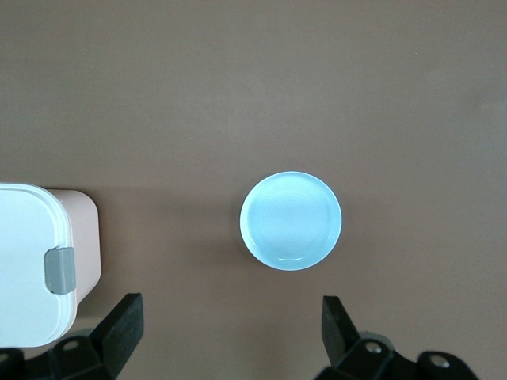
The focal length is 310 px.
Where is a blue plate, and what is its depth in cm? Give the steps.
Location: (290, 220)
Opposite edges: (241, 212), (340, 229)
Size in pixels = √((340 - 241)² + (229 - 212)²) = 100 px
Real size ≈ 18.6 cm
Distance from the camera = focal length · real size / size in pixels = 310 · 18.6 / 100 = 57.7 cm
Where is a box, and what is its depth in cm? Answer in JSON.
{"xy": [35, 261], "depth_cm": 42.9}
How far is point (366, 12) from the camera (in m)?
0.533
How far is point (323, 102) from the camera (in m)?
0.552
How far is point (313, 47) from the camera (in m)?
0.540
